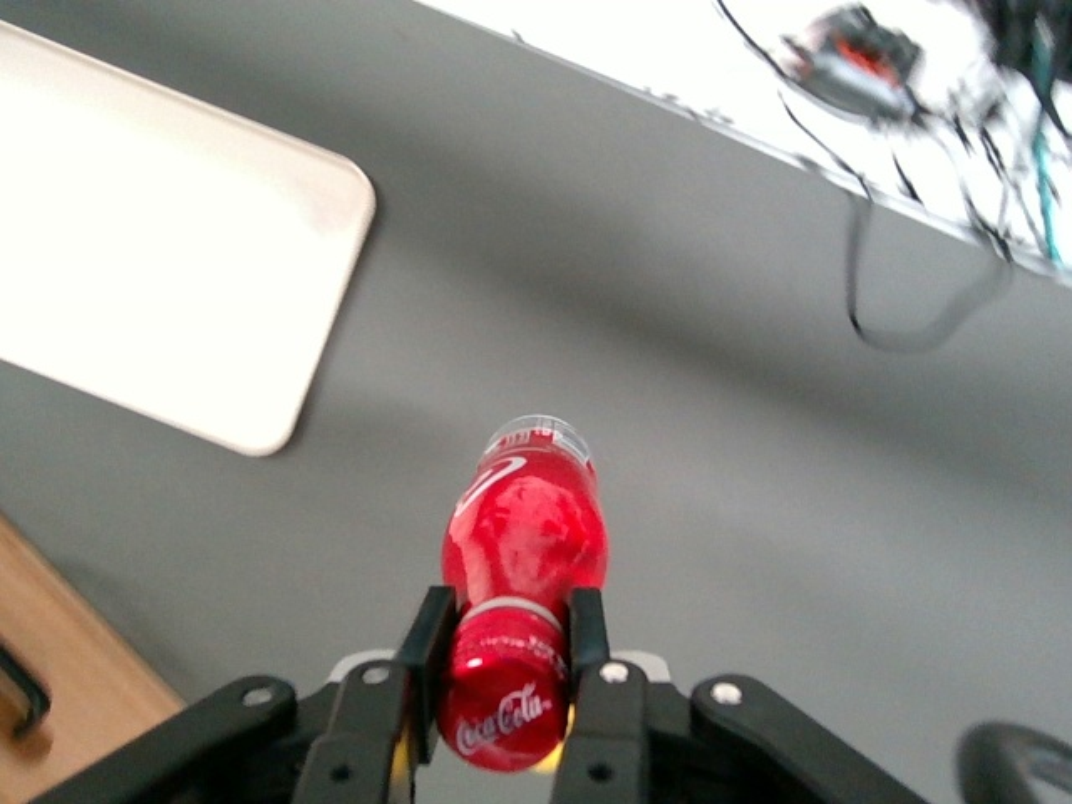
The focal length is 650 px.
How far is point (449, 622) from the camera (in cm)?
14.0
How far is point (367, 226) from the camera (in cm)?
55.7
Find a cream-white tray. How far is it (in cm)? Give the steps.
Position in the image: (151, 285)
Edge pixels: (82, 391), (196, 101)
Apparent span = √((196 - 82)² + (391 - 101)²) = 312 px
Real span ≈ 27.2 cm
Depth = focal length × real span / apparent span = 650 × 27.2 / 312 = 56.7 cm
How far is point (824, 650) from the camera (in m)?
0.59
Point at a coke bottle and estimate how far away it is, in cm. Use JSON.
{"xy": [521, 535], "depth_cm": 15.7}
